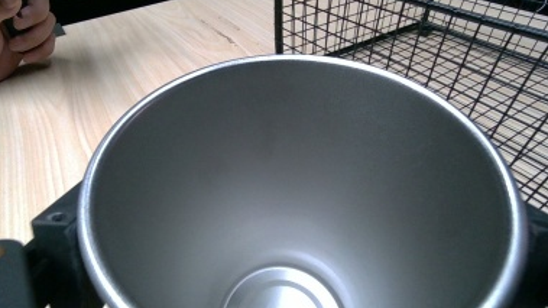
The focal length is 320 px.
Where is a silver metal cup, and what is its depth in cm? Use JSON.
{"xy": [302, 211], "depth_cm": 11.1}
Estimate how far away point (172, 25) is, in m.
0.42
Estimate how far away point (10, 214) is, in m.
0.20
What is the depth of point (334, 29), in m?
0.38
